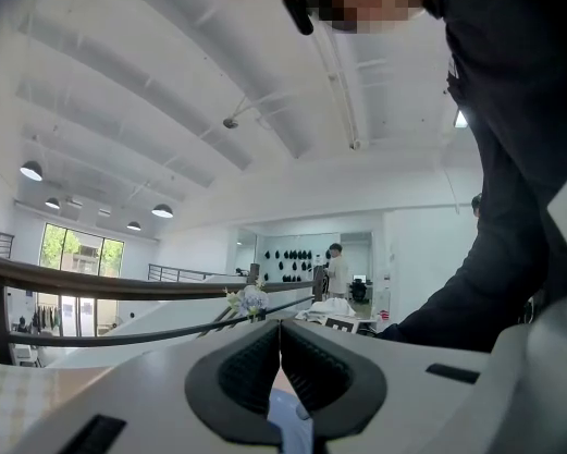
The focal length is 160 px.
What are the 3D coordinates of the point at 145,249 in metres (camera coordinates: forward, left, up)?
(5.229, 5.382, -0.799)

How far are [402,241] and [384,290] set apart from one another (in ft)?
4.444

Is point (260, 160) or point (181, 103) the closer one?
point (181, 103)

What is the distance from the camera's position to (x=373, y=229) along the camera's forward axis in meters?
3.885

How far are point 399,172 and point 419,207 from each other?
674mm

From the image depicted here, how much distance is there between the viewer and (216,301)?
2429 mm

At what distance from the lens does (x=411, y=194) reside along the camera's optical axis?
225.2cm

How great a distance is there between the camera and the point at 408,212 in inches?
89.42

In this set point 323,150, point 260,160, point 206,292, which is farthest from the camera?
point 260,160

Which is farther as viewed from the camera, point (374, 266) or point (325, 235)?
point (325, 235)

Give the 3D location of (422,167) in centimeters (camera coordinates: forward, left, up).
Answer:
(225.4, -233.2, 104.8)

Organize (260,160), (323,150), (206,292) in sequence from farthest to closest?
1. (260,160)
2. (323,150)
3. (206,292)

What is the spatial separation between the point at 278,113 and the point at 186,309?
3421 millimetres

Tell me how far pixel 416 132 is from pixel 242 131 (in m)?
3.203

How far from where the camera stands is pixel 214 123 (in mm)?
2810

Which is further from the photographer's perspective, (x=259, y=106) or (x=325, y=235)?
(x=325, y=235)

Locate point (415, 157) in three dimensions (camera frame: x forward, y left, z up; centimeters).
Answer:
(235.0, -227.2, 124.7)

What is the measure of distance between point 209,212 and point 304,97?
3597mm

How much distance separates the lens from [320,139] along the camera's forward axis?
3.059 meters

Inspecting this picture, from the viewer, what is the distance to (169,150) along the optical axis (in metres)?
3.301

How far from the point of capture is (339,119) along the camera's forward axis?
2.516m

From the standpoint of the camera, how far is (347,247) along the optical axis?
5.008 metres

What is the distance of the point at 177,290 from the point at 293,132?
3215mm
